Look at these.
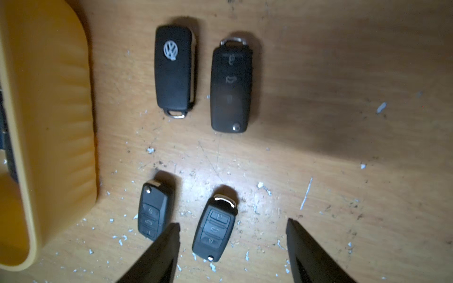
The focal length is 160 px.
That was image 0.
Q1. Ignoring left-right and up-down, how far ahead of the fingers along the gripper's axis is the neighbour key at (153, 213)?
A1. Roughly 49 mm.

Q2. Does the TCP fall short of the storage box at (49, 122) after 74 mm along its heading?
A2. No.

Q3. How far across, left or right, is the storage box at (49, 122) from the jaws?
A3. Approximately 147 mm left.

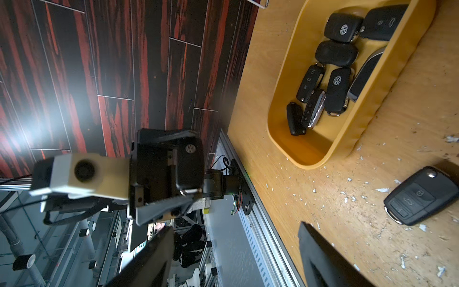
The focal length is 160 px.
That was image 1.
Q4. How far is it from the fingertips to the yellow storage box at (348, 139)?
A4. Distance is 190 mm.

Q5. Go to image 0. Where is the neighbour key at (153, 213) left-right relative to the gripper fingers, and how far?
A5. About 78 mm left.

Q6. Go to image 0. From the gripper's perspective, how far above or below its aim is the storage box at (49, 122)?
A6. About 42 mm up.

